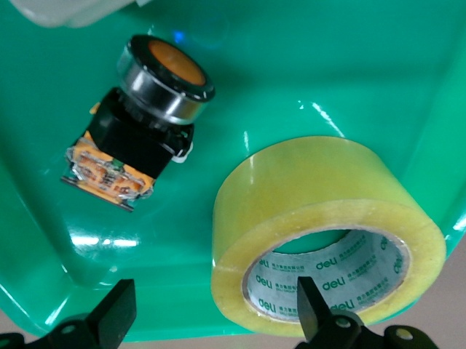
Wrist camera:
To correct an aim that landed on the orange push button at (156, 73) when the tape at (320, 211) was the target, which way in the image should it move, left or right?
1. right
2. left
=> 1. right
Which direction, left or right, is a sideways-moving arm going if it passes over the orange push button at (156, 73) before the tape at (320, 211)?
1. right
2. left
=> 1. right
